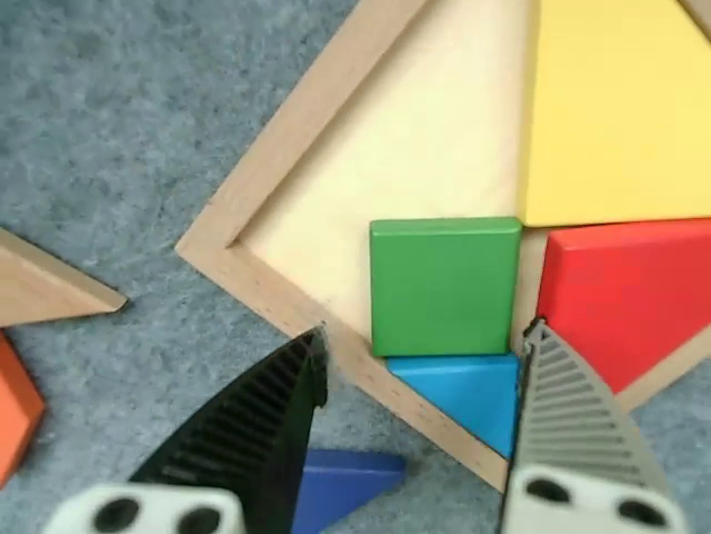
- farther one between the light blue triangle at pixel column 467, row 389 and the surface at column 613, row 471: light blue triangle at pixel column 467, row 389
- the surface at column 363, row 504 camera distance (cm): 16.8
- estimated depth of the green square at pixel column 444, row 287 (cm): 12.3
- further back: the surface at column 538, row 130 or the bare wooden triangle at pixel column 44, row 292: bare wooden triangle at pixel column 44, row 292
